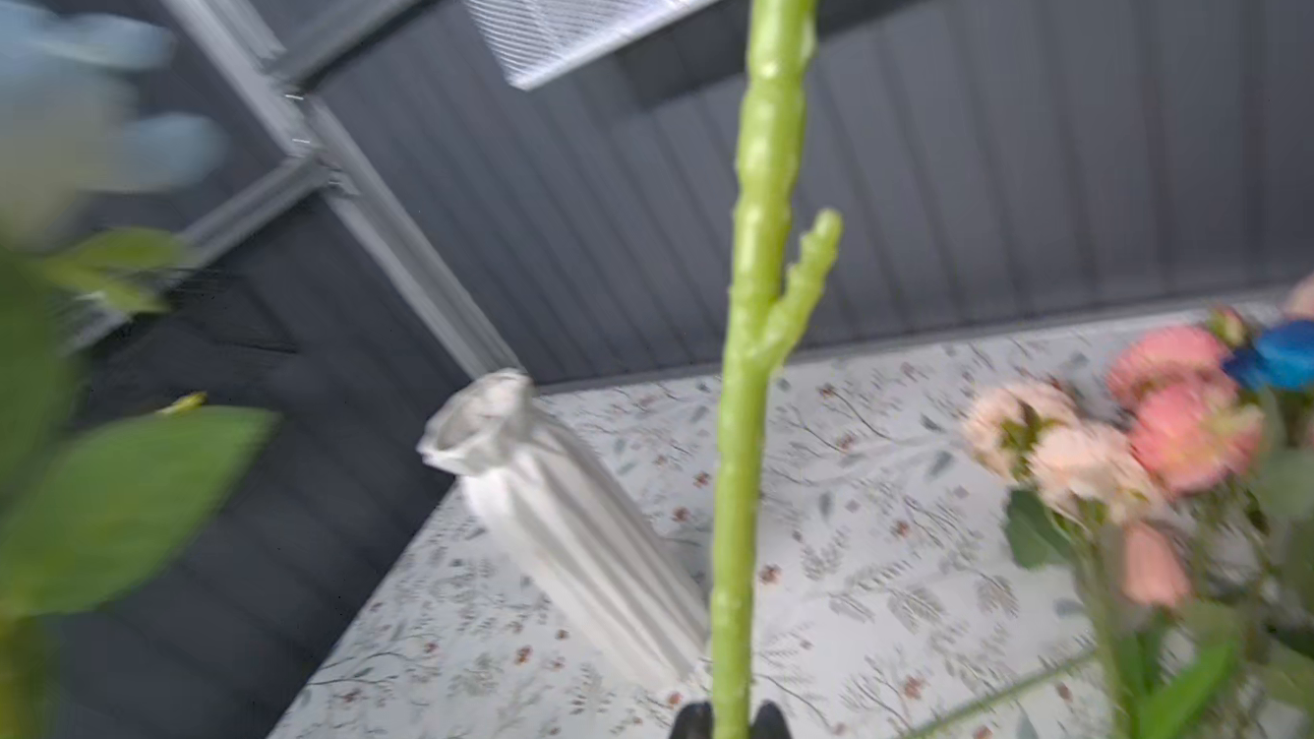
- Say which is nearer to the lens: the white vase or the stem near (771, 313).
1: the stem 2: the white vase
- 1
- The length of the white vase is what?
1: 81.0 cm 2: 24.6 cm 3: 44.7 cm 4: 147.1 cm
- 2
